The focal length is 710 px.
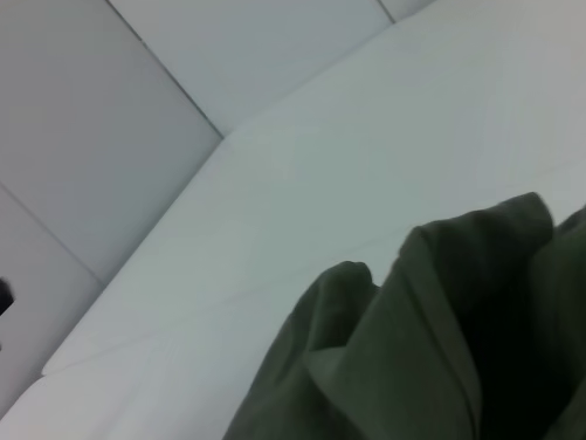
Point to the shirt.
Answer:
[447, 401]

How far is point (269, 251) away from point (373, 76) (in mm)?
345

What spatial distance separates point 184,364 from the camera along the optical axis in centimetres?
59.9

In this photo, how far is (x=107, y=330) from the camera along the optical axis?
854 mm

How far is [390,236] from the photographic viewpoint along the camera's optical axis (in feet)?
1.71

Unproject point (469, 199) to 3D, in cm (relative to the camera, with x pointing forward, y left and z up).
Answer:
(48.0, -11.8, 1.4)

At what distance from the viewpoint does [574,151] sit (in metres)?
0.44

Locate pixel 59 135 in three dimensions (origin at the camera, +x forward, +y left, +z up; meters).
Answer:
(1.069, 0.352, 0.127)

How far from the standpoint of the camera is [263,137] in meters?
1.09

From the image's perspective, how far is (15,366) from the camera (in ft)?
2.99

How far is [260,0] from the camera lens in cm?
109.7

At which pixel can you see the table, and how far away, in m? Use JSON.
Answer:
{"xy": [365, 155], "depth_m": 0.703}

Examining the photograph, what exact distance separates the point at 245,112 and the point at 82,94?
11.00 inches

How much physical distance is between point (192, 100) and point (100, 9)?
0.21 meters

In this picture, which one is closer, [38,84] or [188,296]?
[188,296]

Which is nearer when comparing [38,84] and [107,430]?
[107,430]

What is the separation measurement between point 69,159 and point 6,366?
0.33 metres

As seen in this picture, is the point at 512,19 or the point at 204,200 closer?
the point at 512,19

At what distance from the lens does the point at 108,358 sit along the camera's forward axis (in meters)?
0.77
